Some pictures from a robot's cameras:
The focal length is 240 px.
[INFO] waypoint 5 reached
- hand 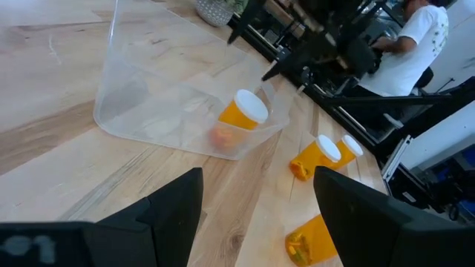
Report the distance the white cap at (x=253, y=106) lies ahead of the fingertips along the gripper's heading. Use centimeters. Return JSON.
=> {"result_cm": 17.3}
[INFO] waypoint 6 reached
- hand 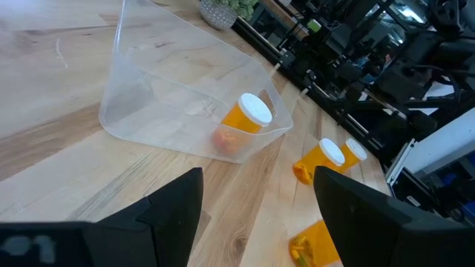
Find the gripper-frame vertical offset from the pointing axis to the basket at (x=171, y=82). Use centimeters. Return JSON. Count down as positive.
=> {"down_cm": -1.2}
